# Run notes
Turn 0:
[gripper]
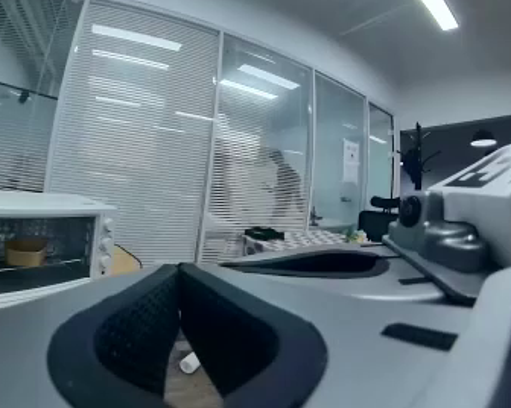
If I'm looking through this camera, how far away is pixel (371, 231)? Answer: 2.67 m, roughly.
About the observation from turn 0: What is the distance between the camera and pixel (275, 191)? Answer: Depth: 2.04 m.
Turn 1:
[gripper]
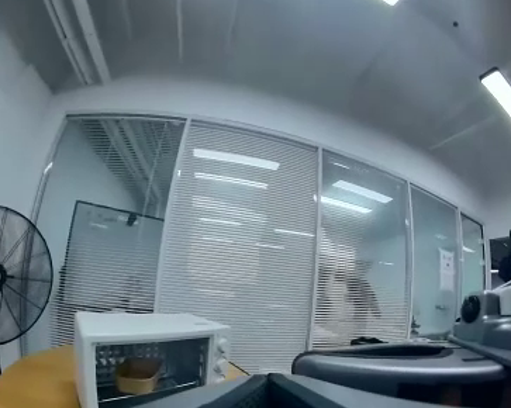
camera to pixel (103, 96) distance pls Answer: Pixel (103, 96) sits about 1.59 m away.
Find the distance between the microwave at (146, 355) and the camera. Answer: It's roughly 0.57 m from the lens.
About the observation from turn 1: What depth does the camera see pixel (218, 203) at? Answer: Maybe 1.48 m.
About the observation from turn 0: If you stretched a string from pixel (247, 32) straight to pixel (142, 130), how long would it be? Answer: 1.30 m
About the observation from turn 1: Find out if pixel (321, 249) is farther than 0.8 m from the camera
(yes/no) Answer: yes
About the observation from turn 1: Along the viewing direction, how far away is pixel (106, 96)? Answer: I'd say 1.60 m.
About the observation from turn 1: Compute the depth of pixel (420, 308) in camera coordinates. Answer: It's about 1.57 m away.
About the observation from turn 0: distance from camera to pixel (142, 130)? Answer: I'd estimate 1.29 m.
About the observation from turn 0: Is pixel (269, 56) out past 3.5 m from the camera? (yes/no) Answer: no
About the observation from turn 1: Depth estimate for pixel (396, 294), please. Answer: Close to 1.56 m.
